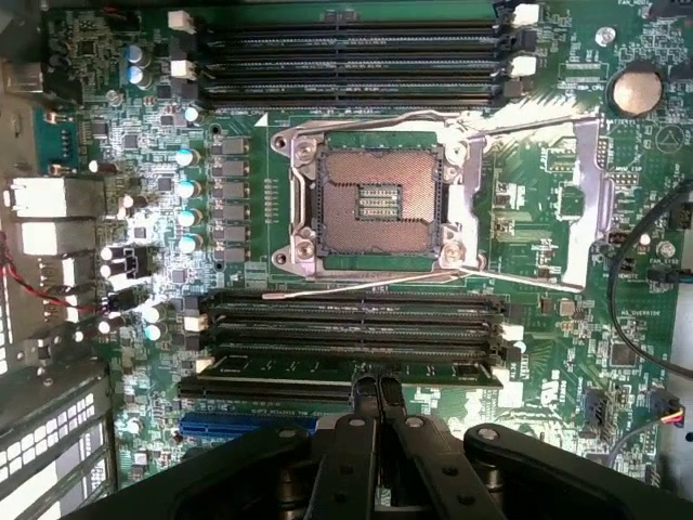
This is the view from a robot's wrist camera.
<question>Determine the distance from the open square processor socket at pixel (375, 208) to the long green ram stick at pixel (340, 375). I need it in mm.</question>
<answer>80 mm</answer>
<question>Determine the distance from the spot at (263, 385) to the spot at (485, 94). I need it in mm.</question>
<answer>170 mm</answer>
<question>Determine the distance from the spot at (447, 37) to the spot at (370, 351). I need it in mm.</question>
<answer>150 mm</answer>
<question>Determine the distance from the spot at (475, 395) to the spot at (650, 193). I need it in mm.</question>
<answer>125 mm</answer>
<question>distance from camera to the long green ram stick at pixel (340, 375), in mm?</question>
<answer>200 mm</answer>
